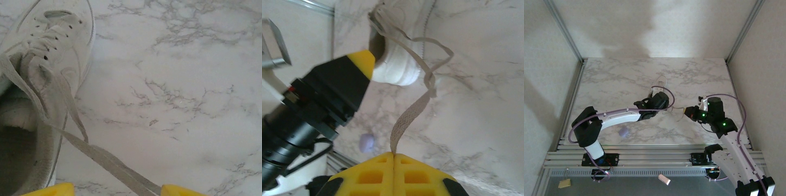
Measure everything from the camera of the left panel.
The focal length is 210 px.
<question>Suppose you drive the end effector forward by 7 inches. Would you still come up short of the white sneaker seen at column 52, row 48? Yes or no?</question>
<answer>No.</answer>
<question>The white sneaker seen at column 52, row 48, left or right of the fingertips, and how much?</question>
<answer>2.1 inches to the left.</answer>
